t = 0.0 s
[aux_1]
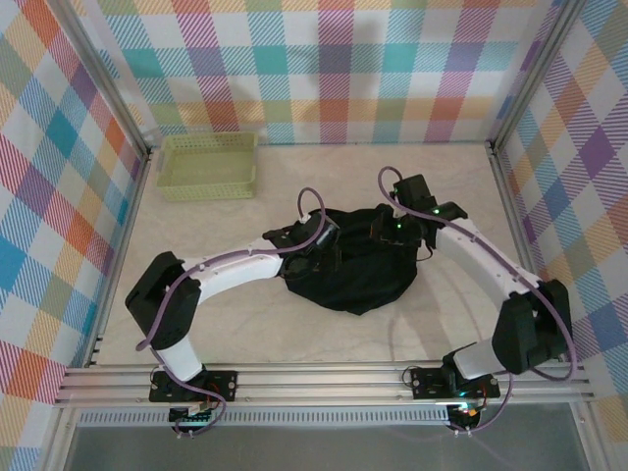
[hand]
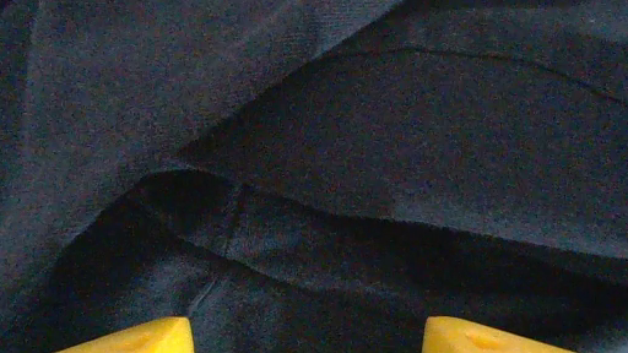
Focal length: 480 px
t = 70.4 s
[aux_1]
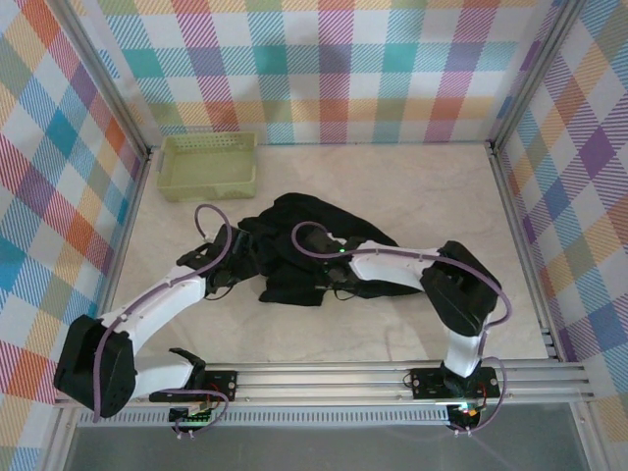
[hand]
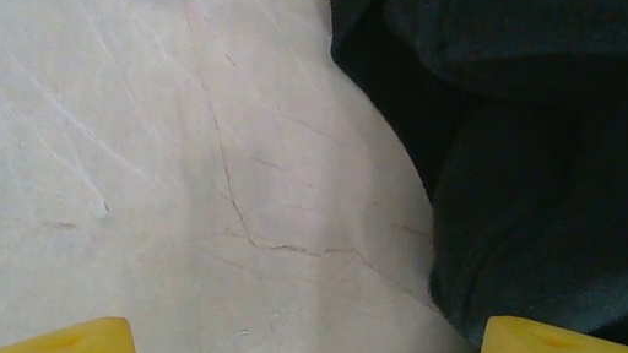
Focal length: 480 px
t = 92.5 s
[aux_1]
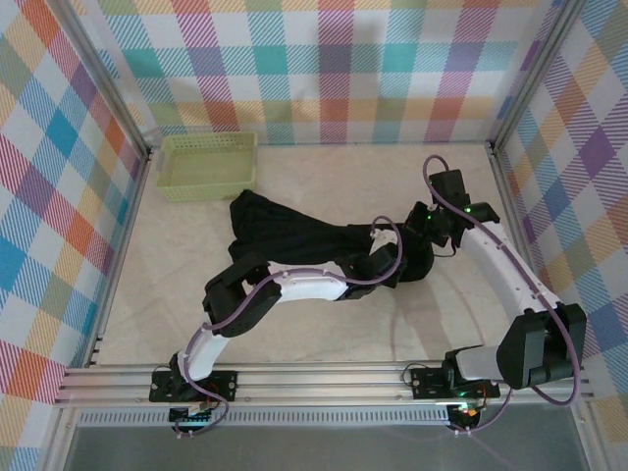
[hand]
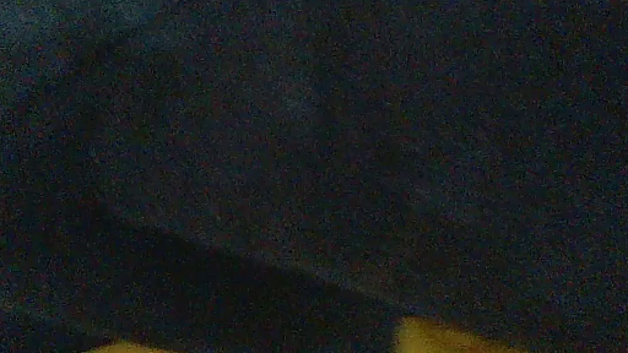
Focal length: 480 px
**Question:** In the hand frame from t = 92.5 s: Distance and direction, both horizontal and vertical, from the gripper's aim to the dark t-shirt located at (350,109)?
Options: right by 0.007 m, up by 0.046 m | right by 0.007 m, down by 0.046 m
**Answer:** right by 0.007 m, up by 0.046 m

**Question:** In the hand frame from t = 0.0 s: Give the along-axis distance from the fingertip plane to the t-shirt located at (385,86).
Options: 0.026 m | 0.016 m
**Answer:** 0.026 m

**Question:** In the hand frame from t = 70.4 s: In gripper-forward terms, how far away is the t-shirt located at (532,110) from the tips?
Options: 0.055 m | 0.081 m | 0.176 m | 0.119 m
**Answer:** 0.055 m

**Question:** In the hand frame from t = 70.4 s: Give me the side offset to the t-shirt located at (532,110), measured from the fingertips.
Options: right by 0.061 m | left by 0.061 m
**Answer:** right by 0.061 m

